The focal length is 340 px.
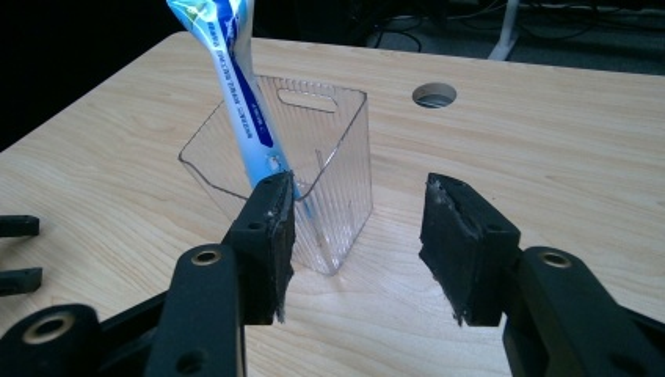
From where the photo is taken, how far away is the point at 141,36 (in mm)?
720

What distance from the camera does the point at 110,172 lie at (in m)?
0.415

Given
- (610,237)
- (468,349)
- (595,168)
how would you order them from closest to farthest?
(468,349) → (610,237) → (595,168)

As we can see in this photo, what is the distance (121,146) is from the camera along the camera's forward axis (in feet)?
1.463

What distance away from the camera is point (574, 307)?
5.5 cm

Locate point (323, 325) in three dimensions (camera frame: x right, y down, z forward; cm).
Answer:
(-0.6, 10.0, 24.7)

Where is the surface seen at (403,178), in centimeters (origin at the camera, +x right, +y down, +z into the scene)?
(6.8, -0.9, 32.2)

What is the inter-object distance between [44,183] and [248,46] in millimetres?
366

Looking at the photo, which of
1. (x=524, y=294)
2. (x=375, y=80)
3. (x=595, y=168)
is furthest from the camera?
(x=375, y=80)

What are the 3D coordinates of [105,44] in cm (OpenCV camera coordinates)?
(-44.9, -28.5, 67.2)

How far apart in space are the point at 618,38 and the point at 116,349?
1957 millimetres

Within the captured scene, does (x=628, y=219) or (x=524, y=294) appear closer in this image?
(x=524, y=294)

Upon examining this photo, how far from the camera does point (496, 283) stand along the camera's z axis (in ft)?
0.246

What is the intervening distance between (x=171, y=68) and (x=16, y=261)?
357 mm

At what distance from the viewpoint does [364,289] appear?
25.8 cm

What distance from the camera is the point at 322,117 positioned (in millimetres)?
260

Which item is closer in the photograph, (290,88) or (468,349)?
(468,349)

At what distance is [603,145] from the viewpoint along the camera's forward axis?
30.4cm

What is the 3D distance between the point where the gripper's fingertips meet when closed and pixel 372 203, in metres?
0.188

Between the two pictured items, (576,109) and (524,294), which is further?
(576,109)

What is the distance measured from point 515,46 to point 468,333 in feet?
5.406

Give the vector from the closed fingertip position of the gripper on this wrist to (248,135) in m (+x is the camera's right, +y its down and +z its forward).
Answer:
(-0.066, -0.043, 0.123)

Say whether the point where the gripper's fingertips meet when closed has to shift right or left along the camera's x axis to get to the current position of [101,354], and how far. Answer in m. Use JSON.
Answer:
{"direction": "left", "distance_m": 0.049}

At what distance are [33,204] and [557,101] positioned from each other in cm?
60.0

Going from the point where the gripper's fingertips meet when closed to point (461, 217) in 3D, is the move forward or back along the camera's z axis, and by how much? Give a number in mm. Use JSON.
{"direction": "back", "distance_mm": 31}

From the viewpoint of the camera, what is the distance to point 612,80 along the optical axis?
0.354 metres

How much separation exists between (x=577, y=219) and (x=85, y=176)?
52.2cm
